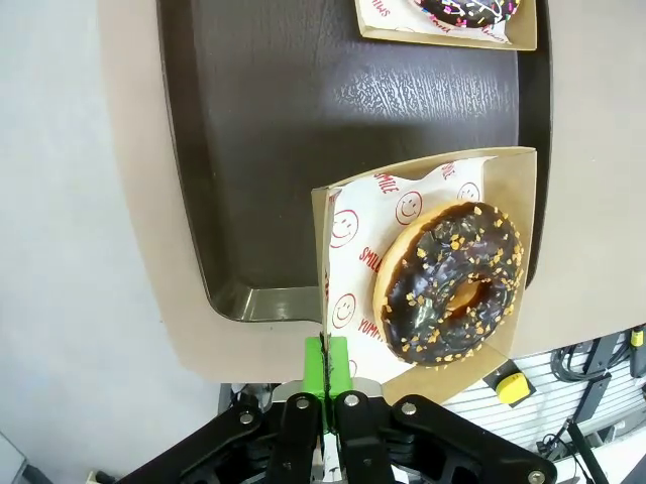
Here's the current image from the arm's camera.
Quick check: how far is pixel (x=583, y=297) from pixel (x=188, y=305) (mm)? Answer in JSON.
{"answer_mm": 418}
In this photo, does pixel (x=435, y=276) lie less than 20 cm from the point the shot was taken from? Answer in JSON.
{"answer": true}
